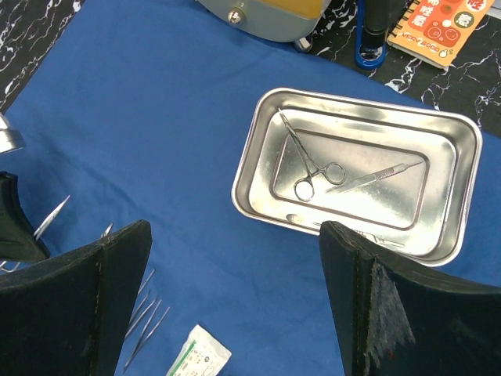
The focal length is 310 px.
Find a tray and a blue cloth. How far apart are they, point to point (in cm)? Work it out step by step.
Tray: pixel (411, 211), depth ≈ 34.6 cm
Blue cloth: pixel (133, 117), depth ≈ 46.1 cm
Offset across the image ≈ 38.2 cm
Depth offset = 46.1 - 34.6 = 11.5 cm
Distance = sqrt(offset across the image^2 + depth offset^2) = sqrt(38.2^2 + 11.5^2) = 39.9 cm
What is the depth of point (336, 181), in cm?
37.2
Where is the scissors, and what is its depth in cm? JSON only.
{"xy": [331, 170], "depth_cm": 37.6}
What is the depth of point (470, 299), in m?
0.051
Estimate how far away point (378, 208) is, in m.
0.355
